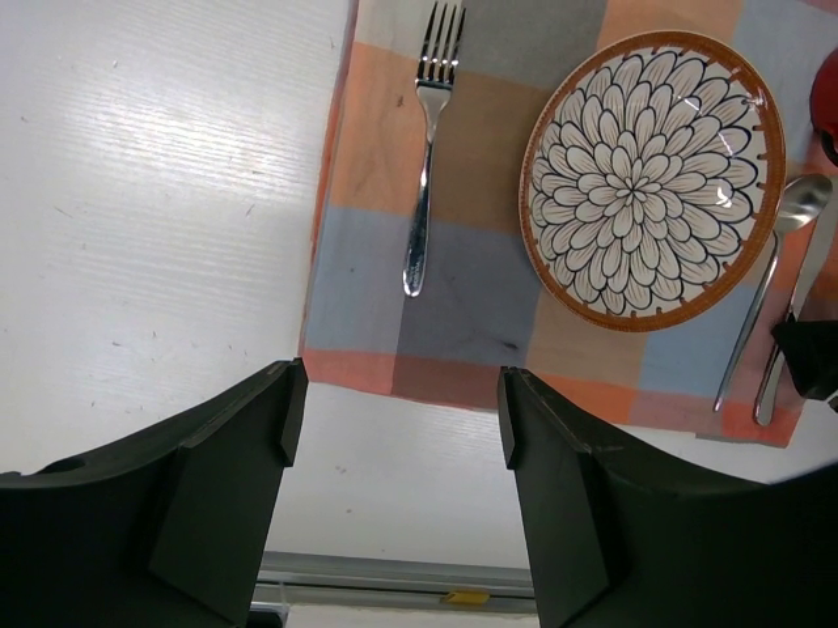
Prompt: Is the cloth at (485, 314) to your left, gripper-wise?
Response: no

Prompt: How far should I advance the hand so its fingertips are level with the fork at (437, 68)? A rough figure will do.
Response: 26 centimeters

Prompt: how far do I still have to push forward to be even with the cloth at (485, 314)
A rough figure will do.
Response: 17 centimeters

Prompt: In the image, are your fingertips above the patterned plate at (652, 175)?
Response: no

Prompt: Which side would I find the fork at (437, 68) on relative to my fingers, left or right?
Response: right

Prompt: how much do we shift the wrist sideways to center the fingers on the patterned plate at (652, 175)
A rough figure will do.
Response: 18 centimeters to the right

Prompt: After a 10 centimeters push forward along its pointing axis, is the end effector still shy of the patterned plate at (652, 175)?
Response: yes

